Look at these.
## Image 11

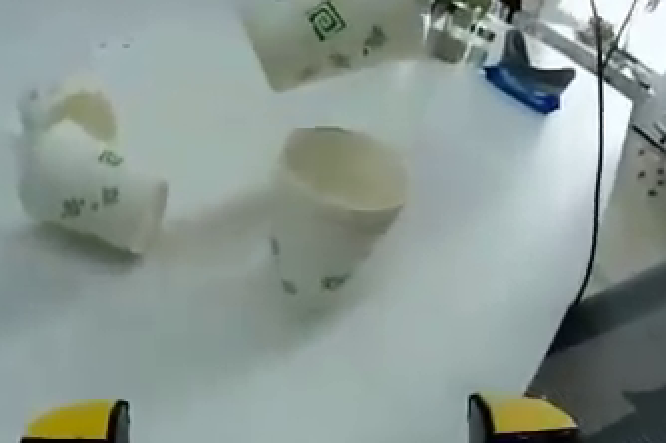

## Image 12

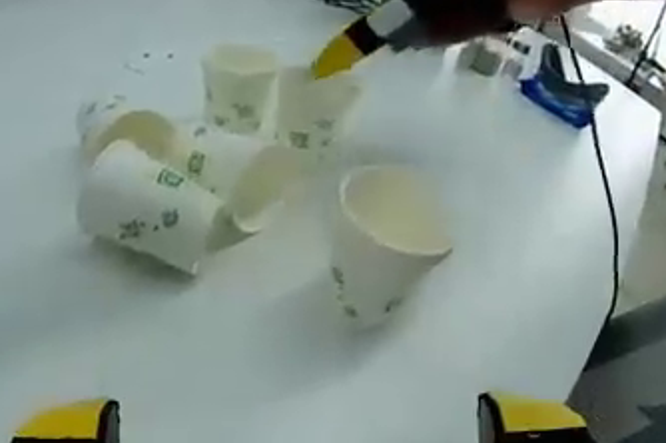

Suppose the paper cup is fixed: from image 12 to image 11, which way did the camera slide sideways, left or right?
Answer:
Left.
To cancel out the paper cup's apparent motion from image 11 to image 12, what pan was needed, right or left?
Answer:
Left.
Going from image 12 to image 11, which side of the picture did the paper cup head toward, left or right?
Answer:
Right.
